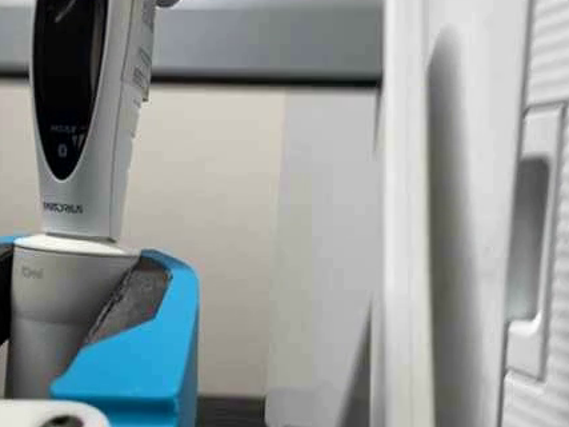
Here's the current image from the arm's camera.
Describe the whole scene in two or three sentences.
An electronic pipette with a dark display stands upright on the left, beside a blue part with a dark grey pad. A blurry white panel with a recessed, handle-like section fills the right side. Behind them are a grey horizontal bar and a plain beige and grey background.
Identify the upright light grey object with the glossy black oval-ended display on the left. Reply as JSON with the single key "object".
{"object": "electronic pipette"}
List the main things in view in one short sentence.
In view are a pipette, a blue part with a dark grey pad, a grey horizontal bar and a white panel.
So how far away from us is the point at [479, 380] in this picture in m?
0.273
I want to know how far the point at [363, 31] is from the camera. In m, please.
0.289
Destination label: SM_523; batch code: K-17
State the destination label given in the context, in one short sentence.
The destination label is SM_523.
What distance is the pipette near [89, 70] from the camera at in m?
0.118
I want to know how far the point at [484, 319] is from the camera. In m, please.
0.271
